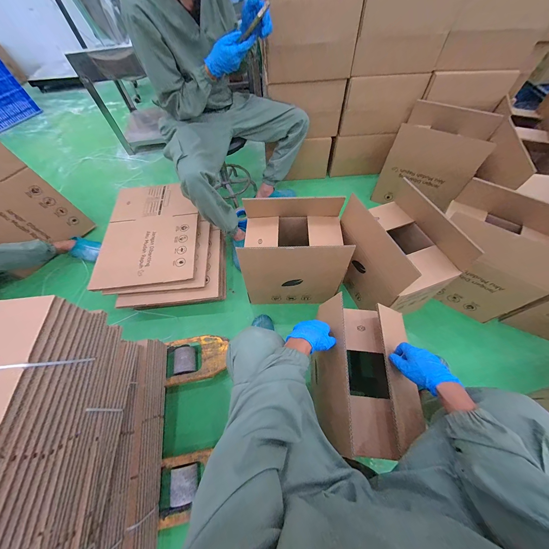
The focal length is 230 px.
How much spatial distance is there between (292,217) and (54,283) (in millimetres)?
1207

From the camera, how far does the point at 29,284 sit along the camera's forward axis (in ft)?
3.783

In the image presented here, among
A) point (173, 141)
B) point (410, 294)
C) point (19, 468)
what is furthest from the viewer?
point (173, 141)

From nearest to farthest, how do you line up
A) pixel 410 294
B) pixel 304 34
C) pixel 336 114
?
pixel 410 294 < pixel 304 34 < pixel 336 114

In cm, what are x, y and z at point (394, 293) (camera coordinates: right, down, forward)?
(39.3, 6.3, 76.0)

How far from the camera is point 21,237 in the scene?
108.6 cm

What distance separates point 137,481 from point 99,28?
191.0 centimetres

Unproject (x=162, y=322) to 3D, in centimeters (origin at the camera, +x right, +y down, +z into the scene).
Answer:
(-49.5, 21.1, 102.6)

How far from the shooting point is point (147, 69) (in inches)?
30.19

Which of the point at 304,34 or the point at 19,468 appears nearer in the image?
the point at 19,468

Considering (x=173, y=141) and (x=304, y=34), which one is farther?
(x=304, y=34)

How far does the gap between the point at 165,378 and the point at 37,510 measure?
1.549 ft

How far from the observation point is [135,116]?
5.792ft

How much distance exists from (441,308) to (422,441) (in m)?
0.747

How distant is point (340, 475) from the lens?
42.4 cm

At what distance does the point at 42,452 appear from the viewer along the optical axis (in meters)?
0.370

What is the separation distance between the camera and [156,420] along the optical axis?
72.6 centimetres

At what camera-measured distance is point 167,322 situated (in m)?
1.026

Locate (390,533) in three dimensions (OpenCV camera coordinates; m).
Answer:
(0.145, 0.323, 0.289)

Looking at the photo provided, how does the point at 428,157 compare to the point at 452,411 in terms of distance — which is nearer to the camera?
the point at 452,411

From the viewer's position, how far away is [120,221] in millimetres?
1109

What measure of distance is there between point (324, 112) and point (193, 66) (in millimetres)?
660

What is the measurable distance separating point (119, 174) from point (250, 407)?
71.14 inches
